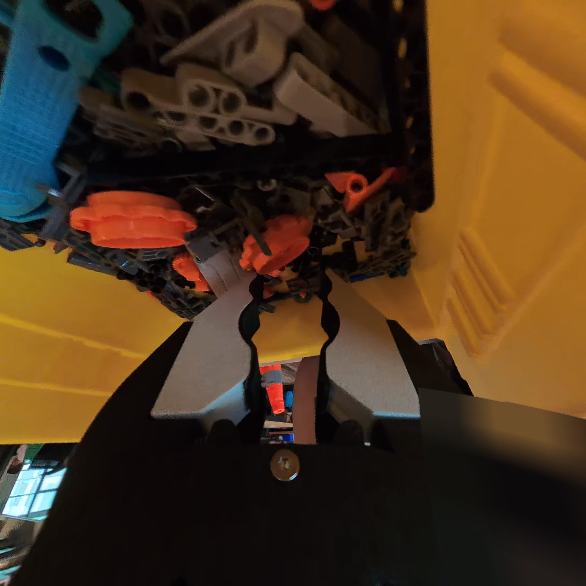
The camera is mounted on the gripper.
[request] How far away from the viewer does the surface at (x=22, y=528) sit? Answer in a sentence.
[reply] The distance from the camera to the surface at (x=22, y=528) is 427.2 cm.
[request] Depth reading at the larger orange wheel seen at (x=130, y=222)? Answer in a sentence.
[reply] The z-distance from the camera to the larger orange wheel seen at (x=130, y=222) is 8.3 cm.
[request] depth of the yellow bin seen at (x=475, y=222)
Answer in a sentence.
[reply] The z-distance from the camera to the yellow bin seen at (x=475, y=222) is 6.4 cm.
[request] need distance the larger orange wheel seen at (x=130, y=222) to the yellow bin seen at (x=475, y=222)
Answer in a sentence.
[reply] A string stretched from the larger orange wheel seen at (x=130, y=222) to the yellow bin seen at (x=475, y=222) would measure 10.4 cm.
